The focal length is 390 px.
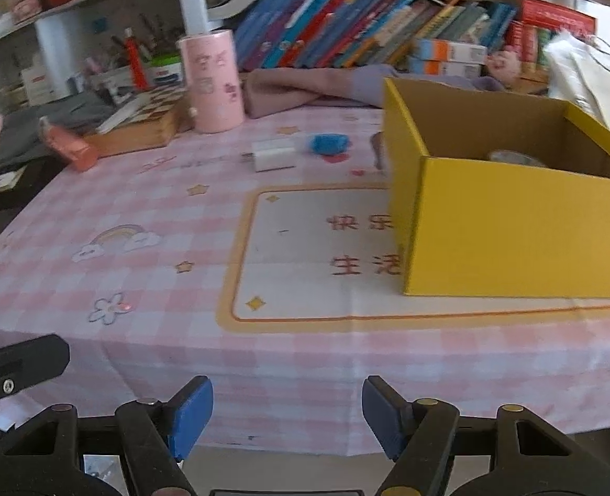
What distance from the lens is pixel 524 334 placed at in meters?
0.256

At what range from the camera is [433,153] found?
43.1 cm

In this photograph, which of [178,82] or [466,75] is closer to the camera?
[466,75]

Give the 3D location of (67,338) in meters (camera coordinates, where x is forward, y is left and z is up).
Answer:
(0.275, 0.196, -0.071)

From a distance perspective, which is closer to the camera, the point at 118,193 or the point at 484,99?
the point at 484,99

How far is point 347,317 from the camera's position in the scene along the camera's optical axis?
0.918 ft

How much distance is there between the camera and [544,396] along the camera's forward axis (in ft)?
0.906

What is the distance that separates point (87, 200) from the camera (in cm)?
45.8

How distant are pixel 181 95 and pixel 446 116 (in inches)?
18.39

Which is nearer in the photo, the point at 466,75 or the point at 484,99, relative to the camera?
the point at 484,99

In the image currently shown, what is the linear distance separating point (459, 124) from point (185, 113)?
0.466 m

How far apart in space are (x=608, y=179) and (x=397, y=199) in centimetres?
17.9

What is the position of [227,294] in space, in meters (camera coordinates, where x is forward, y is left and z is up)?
(0.305, 0.061, -0.036)

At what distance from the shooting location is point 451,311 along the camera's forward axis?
27.8 cm

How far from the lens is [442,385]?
0.264m

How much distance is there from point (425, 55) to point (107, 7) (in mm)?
837

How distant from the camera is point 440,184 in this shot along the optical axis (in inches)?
9.08

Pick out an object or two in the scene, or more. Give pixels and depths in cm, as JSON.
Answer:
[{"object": "pink cylinder", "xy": [214, 80], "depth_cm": 54.4}, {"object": "white charger plug", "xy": [272, 154], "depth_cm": 45.5}]
